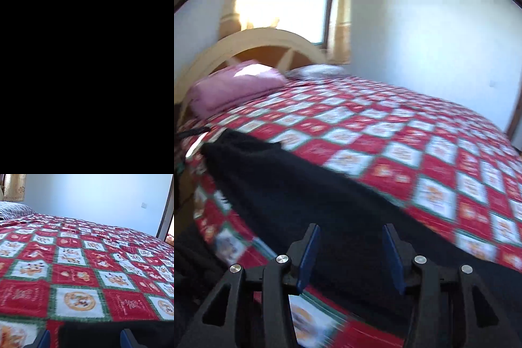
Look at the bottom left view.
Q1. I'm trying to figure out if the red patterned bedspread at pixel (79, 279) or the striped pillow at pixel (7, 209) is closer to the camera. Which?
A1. The red patterned bedspread.

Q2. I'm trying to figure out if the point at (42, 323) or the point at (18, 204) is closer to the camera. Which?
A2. The point at (42, 323).

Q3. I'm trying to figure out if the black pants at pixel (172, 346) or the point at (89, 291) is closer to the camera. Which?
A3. The black pants at pixel (172, 346).

